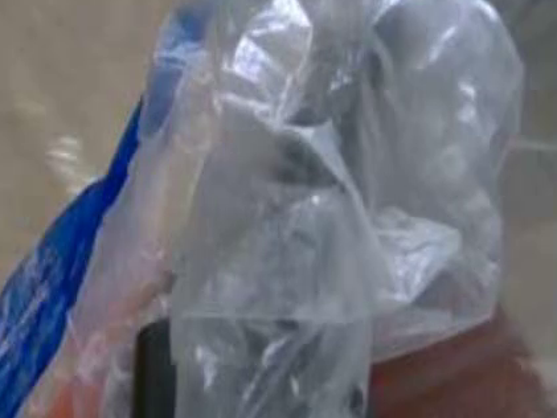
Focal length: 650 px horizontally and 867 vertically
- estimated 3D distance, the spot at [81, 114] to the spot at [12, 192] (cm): 14.0
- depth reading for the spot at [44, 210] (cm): 60.1
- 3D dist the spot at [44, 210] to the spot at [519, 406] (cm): 48.9
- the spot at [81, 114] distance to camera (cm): 71.2
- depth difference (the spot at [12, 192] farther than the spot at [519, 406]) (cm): 37.3
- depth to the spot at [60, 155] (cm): 65.8
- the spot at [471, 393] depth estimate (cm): 22.1
